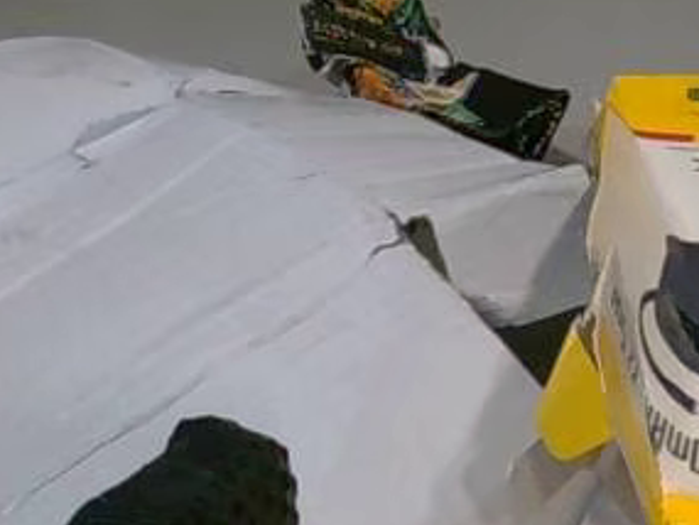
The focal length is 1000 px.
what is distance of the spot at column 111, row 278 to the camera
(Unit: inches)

8.4in.

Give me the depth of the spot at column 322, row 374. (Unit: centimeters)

17.7cm.

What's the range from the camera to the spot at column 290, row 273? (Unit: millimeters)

195mm.

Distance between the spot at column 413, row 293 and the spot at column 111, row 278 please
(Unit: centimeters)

6.4cm.

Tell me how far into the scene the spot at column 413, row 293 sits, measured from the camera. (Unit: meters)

0.190m.

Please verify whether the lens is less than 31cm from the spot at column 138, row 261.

Yes.

